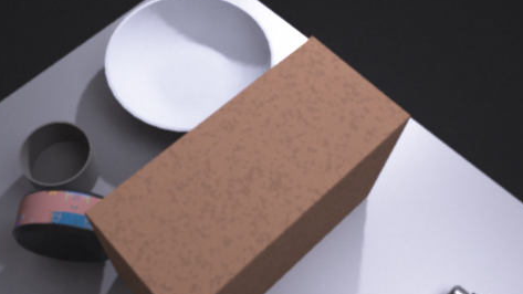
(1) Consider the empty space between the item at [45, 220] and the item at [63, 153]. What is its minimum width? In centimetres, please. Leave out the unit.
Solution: 1.7
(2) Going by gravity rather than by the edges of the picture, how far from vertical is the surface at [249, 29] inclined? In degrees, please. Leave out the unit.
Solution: 33
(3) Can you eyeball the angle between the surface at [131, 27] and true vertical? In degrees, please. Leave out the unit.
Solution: 30
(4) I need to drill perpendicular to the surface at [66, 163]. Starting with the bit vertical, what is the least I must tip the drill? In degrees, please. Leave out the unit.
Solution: 0
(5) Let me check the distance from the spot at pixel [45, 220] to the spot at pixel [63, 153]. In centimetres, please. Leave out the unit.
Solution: 12.4
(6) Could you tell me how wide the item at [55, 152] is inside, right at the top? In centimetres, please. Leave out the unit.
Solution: 5.9
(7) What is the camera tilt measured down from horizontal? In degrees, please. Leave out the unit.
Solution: 62
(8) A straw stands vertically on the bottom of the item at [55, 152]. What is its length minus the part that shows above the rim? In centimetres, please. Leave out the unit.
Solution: 3.5
